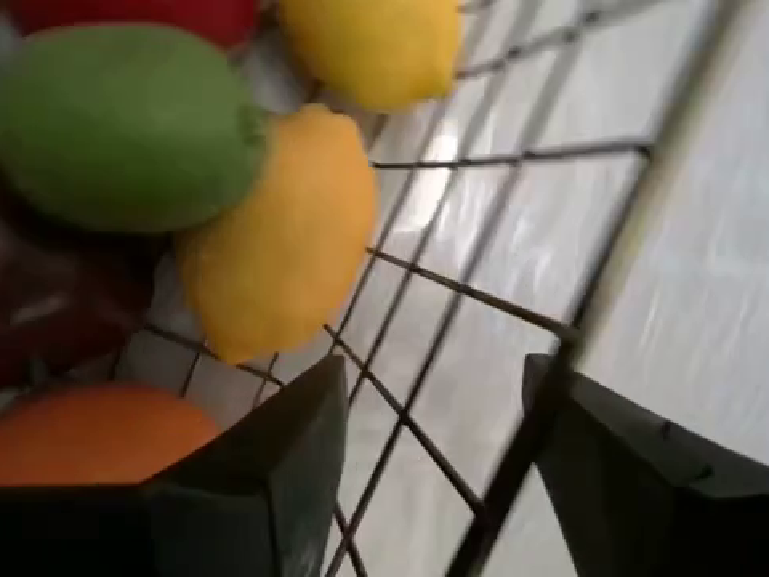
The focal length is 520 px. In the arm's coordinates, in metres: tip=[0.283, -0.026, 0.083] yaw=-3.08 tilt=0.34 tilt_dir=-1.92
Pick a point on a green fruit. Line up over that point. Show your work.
Green fruit: pixel (117, 119)
Where the gripper would land: (371, 325)
Error right in the picture: about -0.064 m
Error up in the picture: about 0.053 m
Picture right, in the arm's axes = (cos(yaw), sin(yaw)) = (cos(-3.08), sin(-3.08)) = (-0.998, -0.062)
Picture up, in the arm's axes = (-sin(yaw), cos(yaw)) = (0.062, -0.998)
Move = error right * picture right + error up * picture up = -0.064 * (-0.998, -0.062) + 0.053 * (0.062, -0.998) = (0.067, -0.049) m
Target = tip + move = (0.283, -0.026) + (0.067, -0.049) = (0.350, -0.075) m
Distance to move = sqrt(0.067^2 + (-0.049)^2) = 0.083 m
Lined up before the move (within 0.02 m)? 0.083 >= 0.02, so no
